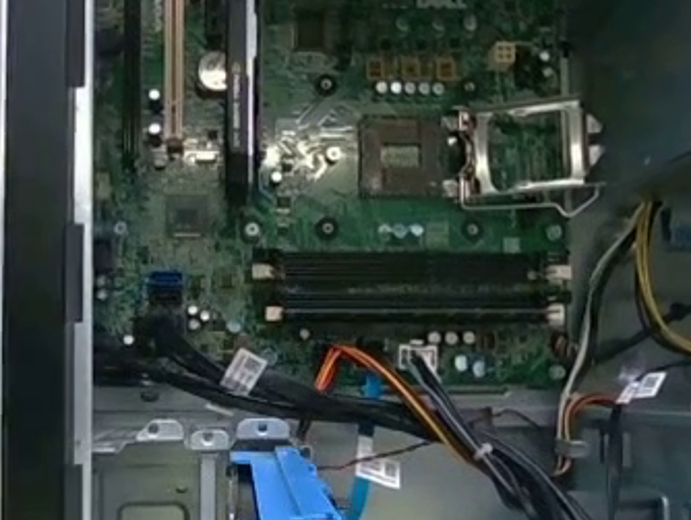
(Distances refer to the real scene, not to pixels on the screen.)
Measured point to point, the spot at pixel (305,206) and the spot at pixel (452,69) are 103 mm apart.
In camera coordinates, the spot at pixel (81,512) has a depth of 242 mm.
Of the spot at pixel (369,407) and the spot at pixel (452,69), the one farther from the camera is the spot at pixel (452,69).
The segment joining the spot at pixel (81,512) and the spot at pixel (315,243) has a length of 210 mm.
The spot at pixel (315,243) sits 422 mm from the camera.
Between the spot at pixel (683,384) and the spot at pixel (615,5), the distance is 192 mm.
